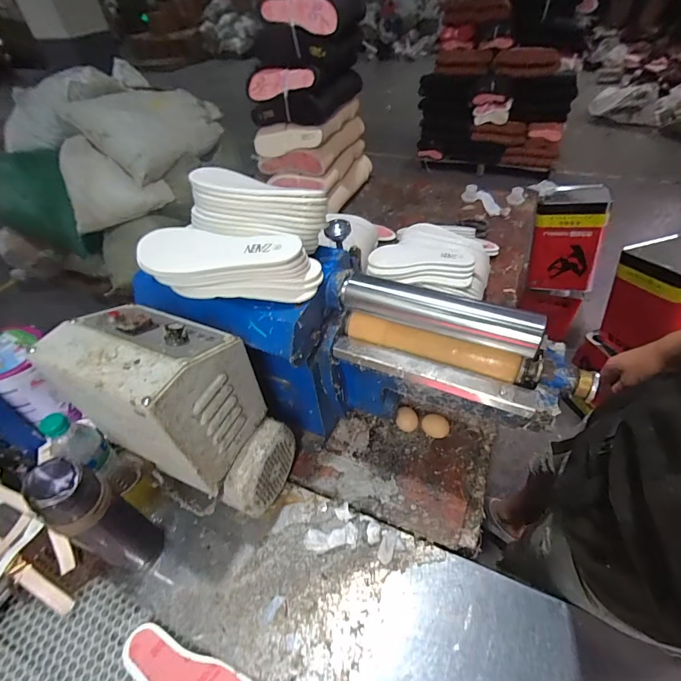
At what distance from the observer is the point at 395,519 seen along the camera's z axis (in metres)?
0.609

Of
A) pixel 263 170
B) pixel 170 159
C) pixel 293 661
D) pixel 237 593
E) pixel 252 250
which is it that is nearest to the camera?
pixel 252 250

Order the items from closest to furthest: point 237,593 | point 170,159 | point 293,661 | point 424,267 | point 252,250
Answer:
point 252,250
point 293,661
point 237,593
point 424,267
point 170,159

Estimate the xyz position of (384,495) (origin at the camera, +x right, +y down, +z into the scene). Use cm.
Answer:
(7.4, 26.0, 63.0)

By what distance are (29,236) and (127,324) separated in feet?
8.177

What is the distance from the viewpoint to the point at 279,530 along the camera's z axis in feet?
2.037

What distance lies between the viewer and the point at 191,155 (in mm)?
2183

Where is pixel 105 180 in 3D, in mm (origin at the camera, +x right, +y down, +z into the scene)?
(-1183, -807, 1895)

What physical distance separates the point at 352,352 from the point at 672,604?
385 millimetres

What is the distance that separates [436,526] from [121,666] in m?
0.497

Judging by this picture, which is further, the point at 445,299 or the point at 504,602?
the point at 504,602

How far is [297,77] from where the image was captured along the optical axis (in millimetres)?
1038

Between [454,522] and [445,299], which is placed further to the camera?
[454,522]

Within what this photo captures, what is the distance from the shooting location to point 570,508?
468 millimetres

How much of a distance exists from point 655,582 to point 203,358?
0.452 metres

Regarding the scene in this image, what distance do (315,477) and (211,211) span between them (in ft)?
1.521

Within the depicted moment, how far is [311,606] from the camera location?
0.547m

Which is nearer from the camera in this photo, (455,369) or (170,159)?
(455,369)

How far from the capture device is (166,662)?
52.5cm

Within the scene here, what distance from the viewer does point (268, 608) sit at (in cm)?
54.6

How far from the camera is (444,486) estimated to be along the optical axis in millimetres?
629

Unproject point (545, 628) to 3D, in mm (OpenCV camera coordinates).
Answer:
(278, 391, 510)

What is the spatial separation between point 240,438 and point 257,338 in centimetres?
15.0
